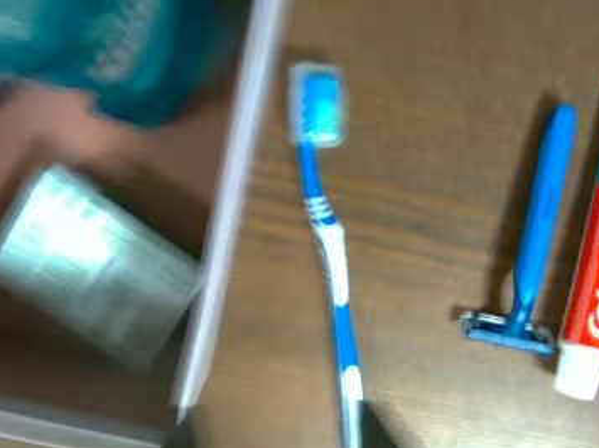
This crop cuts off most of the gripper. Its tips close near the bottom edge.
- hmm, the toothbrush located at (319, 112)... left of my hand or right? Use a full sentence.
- With respect to the fingers, the toothbrush located at (319, 112) is located on the right.
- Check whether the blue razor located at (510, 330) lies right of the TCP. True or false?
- true
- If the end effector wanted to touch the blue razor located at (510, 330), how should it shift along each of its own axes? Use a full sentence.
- In the end effector's own frame, reaching the blue razor located at (510, 330) takes a move of 11.5 cm right, 7.6 cm down and 14.3 cm forward.
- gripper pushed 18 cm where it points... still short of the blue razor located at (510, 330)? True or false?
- false
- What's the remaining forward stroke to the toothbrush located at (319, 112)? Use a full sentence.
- Looking down the gripper's axis, the fingertips are behind the toothbrush located at (319, 112) by 18.5 cm.
